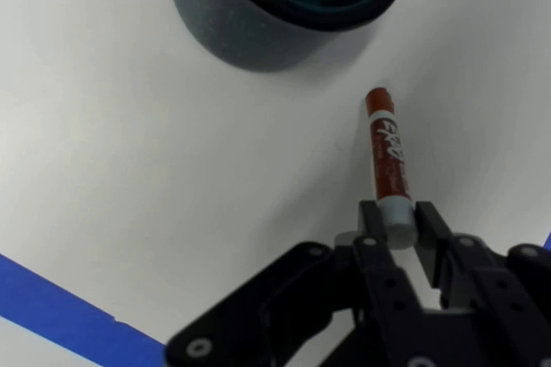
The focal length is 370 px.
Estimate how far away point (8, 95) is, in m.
0.180
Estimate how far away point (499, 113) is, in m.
0.332
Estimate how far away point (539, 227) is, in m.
0.364
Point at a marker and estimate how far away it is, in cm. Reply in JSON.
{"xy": [391, 192], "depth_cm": 16.4}
